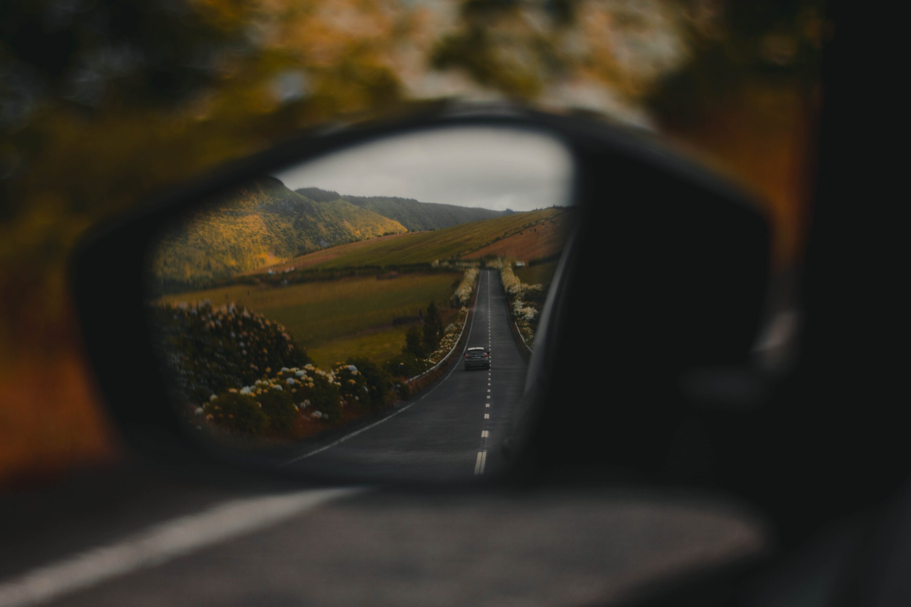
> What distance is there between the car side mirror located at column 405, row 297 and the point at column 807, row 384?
13 cm
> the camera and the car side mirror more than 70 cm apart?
No
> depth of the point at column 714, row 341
30 cm
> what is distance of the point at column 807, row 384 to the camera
32 cm
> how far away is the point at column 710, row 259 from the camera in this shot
30 cm
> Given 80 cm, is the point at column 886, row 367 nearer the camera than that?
Yes
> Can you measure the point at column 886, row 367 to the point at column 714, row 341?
7 cm
